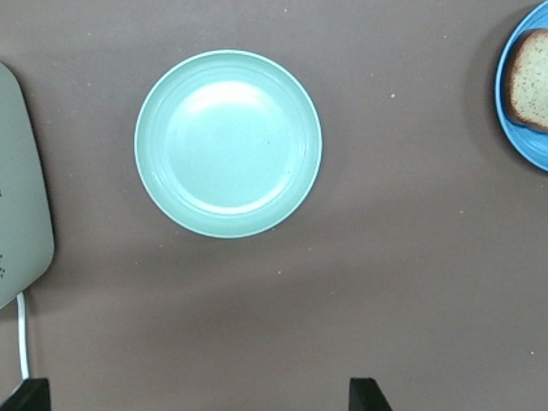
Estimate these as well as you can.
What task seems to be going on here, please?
Possibly moving bread between plates
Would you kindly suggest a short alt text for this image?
Overhead view of plates and bread
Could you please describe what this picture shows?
A mint-green plate sits empty on a grey-brown surface, with a slice of bread on a blue plate at the right edge and part of a pale green object with a white cord at the left.
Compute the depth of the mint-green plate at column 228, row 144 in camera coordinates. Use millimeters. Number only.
554
